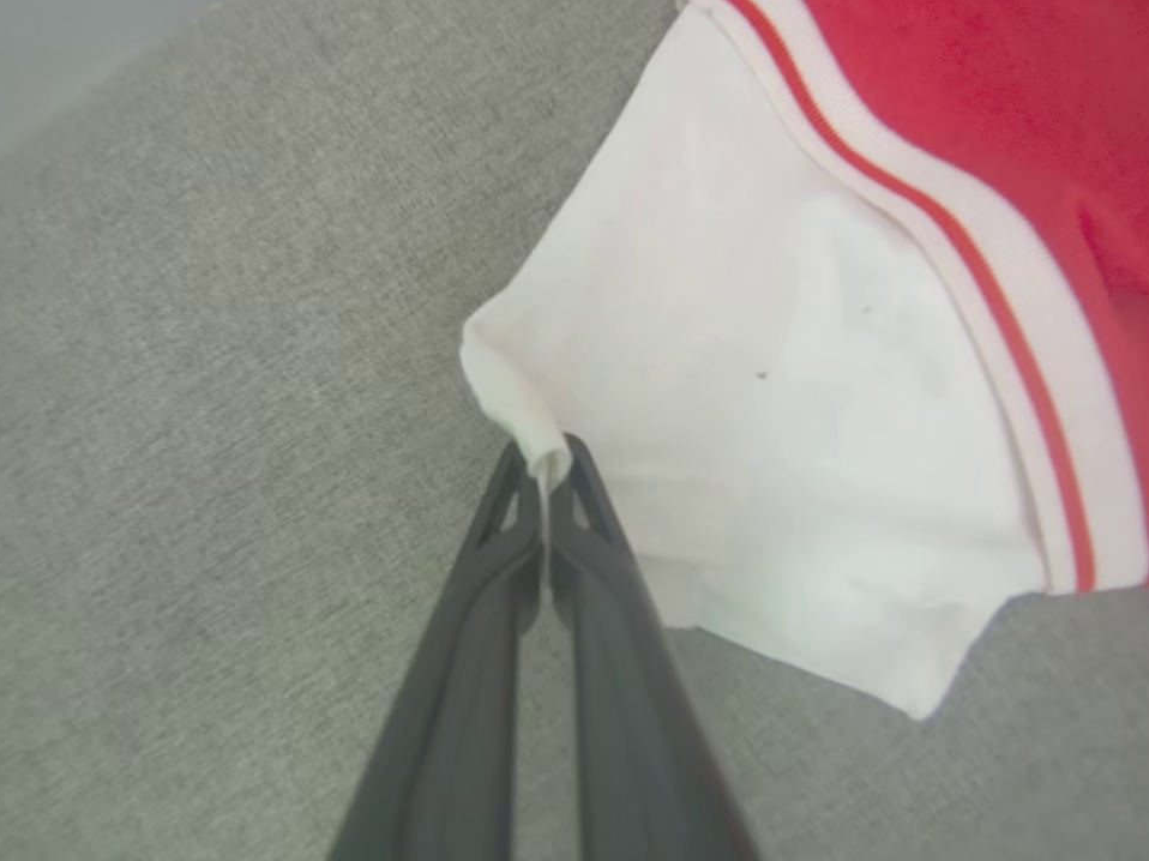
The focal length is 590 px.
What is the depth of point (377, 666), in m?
0.123
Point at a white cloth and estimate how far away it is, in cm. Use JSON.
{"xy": [722, 331], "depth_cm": 12.9}
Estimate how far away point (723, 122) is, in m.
0.135
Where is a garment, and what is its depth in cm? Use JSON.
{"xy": [914, 313], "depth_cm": 12.4}
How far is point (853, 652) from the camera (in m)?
0.122
